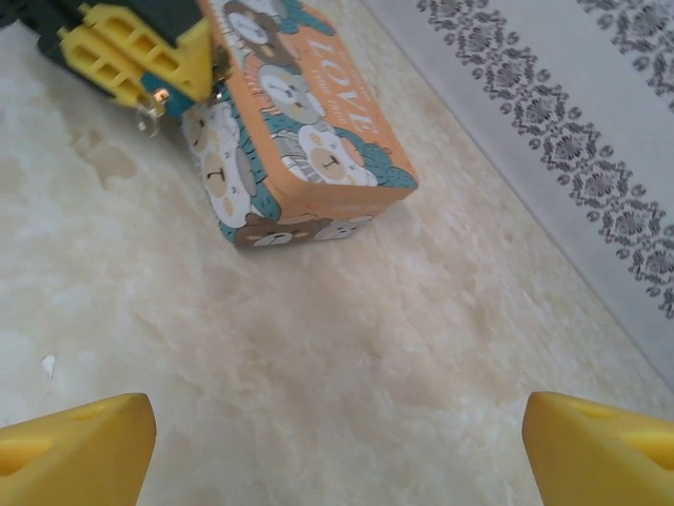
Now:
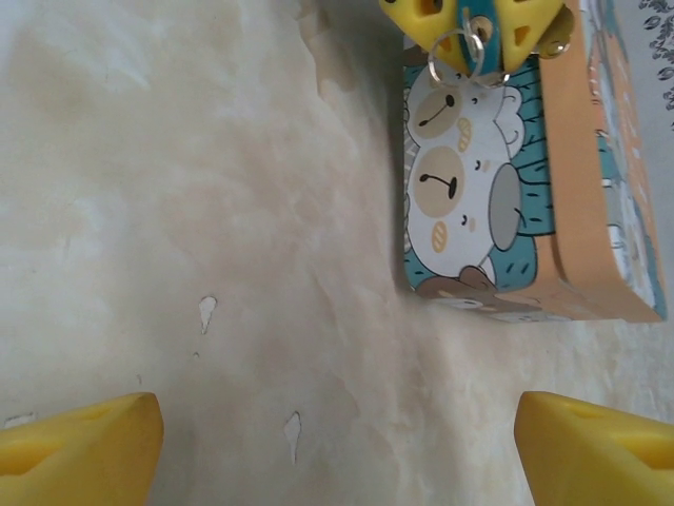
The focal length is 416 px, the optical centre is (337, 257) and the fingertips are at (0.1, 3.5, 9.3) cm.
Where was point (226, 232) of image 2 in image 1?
[52, 308]
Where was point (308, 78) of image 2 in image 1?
[92, 182]
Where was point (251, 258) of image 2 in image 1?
[77, 319]
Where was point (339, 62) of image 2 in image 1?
[118, 160]
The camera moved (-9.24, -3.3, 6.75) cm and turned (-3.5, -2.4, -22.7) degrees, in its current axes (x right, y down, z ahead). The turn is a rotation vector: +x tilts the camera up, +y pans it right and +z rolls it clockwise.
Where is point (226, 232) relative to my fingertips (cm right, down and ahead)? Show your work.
In image 1: (52, 308)
Lens distortion: small
Without the rotation = (52, 308) rotated by (3.5, 2.4, 22.7) degrees = (83, 174)
Shift in x = 83 - 226 = -143 px
Pixels from centre = 83 - 337 = -254 px
Depth = (focal length × move right - pixels from centre × move ahead) / shift = (416 × (-9.24) - (-254) × 6.75) / (-143) = (-3843.84 - (-1714.5)) / (-143) = -2129.34 / (-143) = 14.9 cm
Right of the camera = (x - centre x) × depth / focal length = (226 - 337) × 14.9 / 416 = -4.0 cm
Down from the camera = (y - centre y) × depth / focal length = (232 - 257) × 14.9 / 416 = -0.9 cm
Offset = (right, down, depth) - fingertips = (-4.0, -0.9, 14.9) - (0.1, 3.5, 9.3) = (-4.1, -4.4, 5.6) cm
Would the fingertips close on that exact spot? no
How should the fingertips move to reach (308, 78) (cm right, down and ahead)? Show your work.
In image 1: (92, 182)
Lens distortion: small
Without the rotation = (92, 182) rotated by (3.5, 2.4, 22.7) degrees = (162, 72)
Shift in x = 162 - 308 = -146 px
Pixels from centre = 162 - 337 = -175 px
Depth = (focal length × move right - pixels from centre × move ahead) / shift = (416 × (-9.24) - (-175) × 6.75) / (-146) = (-3843.84 - (-1181.25)) / (-146) = -2662.59 / (-146) = 18.2 cm
Right of the camera = (x - centre x) × depth / focal length = (308 - 337) × 18.2 / 416 = -1.3 cm
Down from the camera = (y - centre y) × depth / focal length = (78 - 257) × 18.2 / 416 = -7.8 cm
Offset = (right, down, depth) - fingertips = (-1.3, -7.8, 18.2) - (0.1, 3.5, 9.3) = (-1.4, -11.3, 8.9) cm
Would the fingertips close on that exact spot? no
